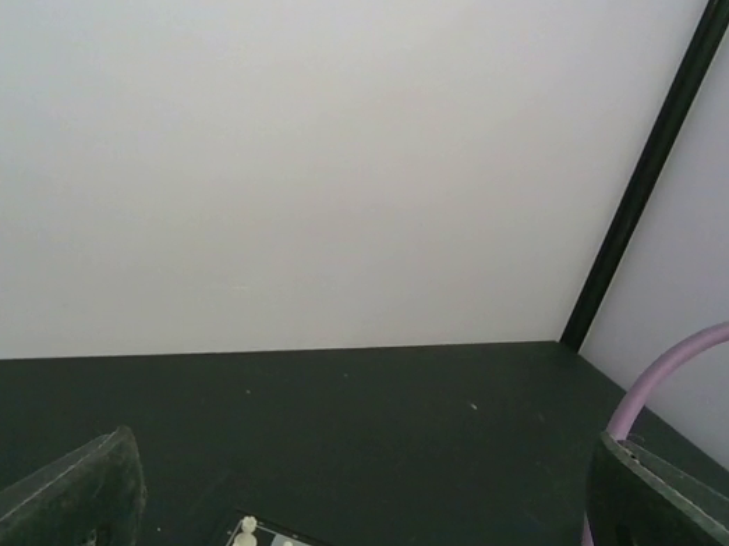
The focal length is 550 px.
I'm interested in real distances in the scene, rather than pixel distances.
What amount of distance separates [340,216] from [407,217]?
4.02 inches

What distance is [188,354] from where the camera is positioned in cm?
68.6

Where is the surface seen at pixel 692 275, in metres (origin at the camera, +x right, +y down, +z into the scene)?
(0.509, 0.003, 0.843)

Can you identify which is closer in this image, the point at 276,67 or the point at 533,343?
the point at 276,67

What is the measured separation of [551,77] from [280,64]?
0.385 m

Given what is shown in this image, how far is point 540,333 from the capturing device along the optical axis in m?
1.009

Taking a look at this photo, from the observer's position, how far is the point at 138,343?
696 mm

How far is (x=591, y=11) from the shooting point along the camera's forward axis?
735mm

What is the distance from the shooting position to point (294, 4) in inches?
22.98

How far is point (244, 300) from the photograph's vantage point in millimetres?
729

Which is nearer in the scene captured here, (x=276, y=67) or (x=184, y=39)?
(x=184, y=39)

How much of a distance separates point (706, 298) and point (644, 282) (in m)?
0.106

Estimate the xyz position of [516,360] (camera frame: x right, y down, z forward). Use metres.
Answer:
(0.245, 0.141, 0.879)

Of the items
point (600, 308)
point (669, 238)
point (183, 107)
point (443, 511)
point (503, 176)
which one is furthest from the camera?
point (600, 308)

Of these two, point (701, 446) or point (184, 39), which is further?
point (701, 446)

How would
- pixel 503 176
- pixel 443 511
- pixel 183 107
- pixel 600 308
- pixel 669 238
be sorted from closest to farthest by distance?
pixel 443 511 < pixel 183 107 < pixel 503 176 < pixel 669 238 < pixel 600 308

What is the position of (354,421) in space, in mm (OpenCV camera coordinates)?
(-11, 175, 641)

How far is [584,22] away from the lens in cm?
73.9

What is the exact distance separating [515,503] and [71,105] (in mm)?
616

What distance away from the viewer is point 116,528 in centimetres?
8.6

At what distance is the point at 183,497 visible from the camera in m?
0.484

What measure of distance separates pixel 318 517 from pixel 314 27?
50.8cm

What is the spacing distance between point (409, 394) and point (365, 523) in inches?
9.03
